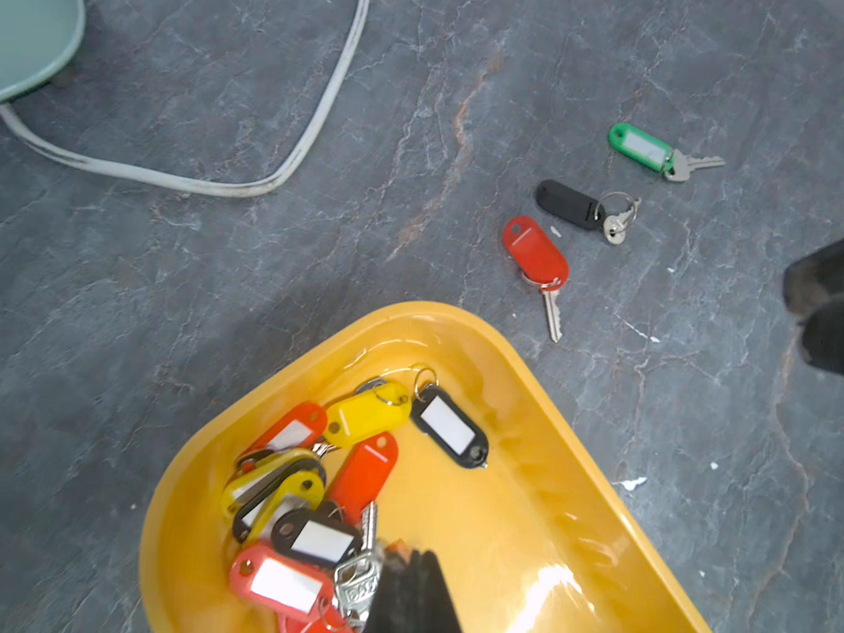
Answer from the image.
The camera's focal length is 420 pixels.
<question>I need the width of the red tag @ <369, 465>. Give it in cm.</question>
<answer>around 2.3 cm</answer>
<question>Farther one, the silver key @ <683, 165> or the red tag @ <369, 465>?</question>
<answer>the silver key</answer>
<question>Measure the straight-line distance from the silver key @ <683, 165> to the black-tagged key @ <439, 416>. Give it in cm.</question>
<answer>around 24.6 cm</answer>
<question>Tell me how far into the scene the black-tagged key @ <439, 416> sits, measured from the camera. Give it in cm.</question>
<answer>around 22.5 cm</answer>
